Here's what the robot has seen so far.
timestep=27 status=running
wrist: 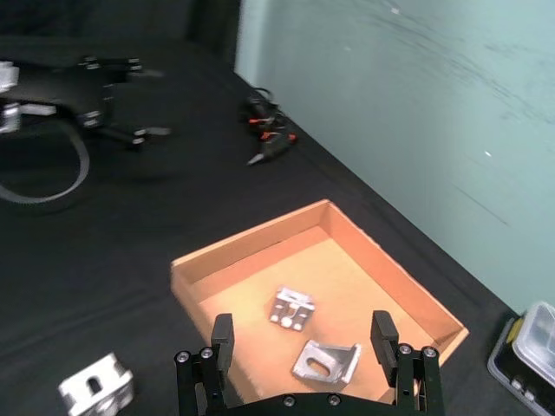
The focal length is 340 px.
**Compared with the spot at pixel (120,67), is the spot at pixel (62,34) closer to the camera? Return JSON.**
{"answer": false}

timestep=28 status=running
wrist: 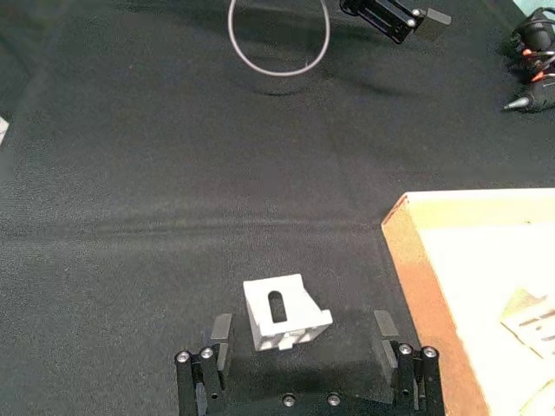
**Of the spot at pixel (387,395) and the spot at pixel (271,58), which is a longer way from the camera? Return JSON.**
{"answer": "spot at pixel (271,58)"}

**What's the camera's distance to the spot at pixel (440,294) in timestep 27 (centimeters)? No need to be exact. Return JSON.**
{"answer_cm": 40}

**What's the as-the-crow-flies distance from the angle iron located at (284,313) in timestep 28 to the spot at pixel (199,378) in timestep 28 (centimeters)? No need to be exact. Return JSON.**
{"answer_cm": 8}

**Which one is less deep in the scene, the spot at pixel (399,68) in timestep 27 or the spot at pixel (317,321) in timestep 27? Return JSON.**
{"answer": "spot at pixel (317,321) in timestep 27"}

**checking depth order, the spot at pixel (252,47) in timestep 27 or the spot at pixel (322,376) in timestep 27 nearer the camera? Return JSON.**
{"answer": "spot at pixel (322,376) in timestep 27"}

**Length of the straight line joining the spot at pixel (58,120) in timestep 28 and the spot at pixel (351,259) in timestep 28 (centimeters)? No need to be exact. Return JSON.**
{"answer_cm": 24}

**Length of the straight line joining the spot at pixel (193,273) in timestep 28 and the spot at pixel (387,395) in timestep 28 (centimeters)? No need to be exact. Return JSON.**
{"answer_cm": 13}

